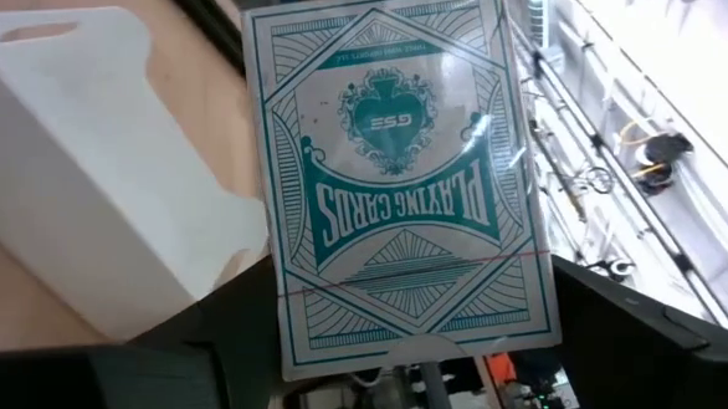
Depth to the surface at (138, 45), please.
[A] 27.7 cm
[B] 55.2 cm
[A] 27.7 cm

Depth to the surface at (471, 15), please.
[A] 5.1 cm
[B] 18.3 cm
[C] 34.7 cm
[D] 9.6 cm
[D] 9.6 cm

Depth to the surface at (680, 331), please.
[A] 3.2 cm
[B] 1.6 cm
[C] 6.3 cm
[C] 6.3 cm

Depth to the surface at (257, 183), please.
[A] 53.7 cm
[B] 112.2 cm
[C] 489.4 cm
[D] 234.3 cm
[A] 53.7 cm

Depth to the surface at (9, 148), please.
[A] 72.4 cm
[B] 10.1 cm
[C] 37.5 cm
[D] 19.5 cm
[D] 19.5 cm

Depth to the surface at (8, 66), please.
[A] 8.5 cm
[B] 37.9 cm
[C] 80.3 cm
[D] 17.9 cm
[D] 17.9 cm

